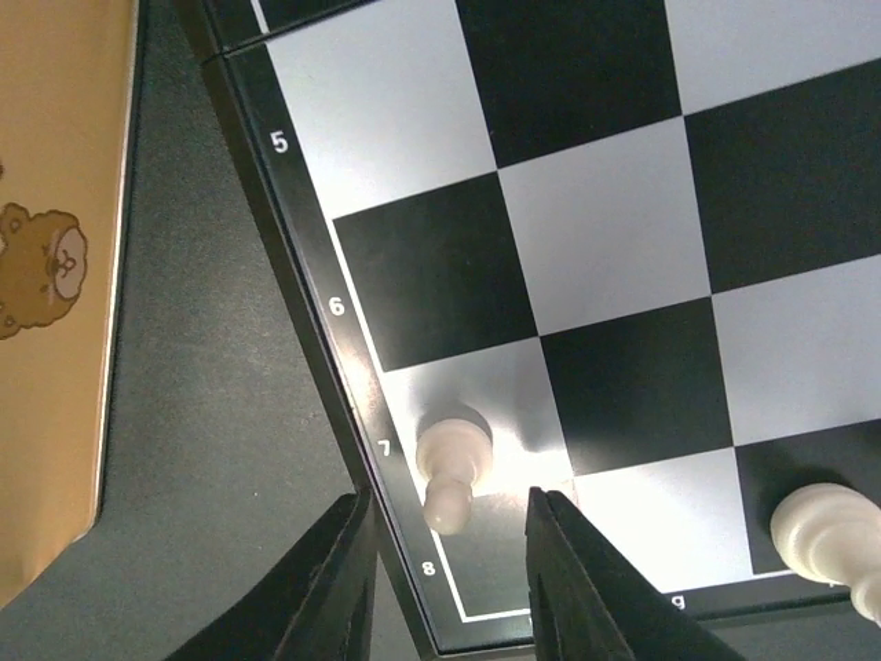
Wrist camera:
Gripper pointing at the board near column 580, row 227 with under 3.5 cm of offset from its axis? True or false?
False

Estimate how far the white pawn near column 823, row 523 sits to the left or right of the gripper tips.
7.0 cm to the right

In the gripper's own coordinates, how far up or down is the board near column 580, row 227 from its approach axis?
4.7 cm up

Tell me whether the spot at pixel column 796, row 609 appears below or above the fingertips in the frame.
Below

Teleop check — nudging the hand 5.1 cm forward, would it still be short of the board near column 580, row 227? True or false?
False

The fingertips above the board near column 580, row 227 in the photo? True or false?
False

